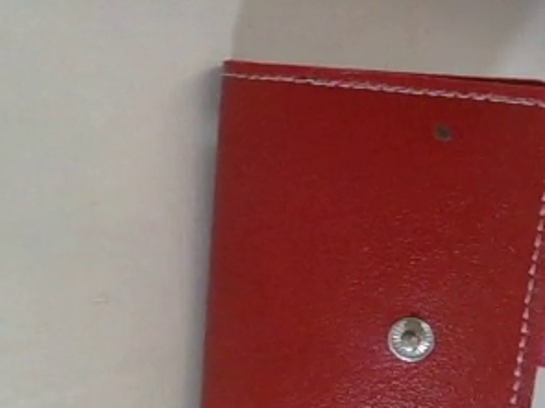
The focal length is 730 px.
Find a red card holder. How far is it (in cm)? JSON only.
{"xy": [387, 196], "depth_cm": 14.7}
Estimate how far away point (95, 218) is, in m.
0.148
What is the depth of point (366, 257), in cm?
15.0
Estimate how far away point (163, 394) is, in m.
0.167
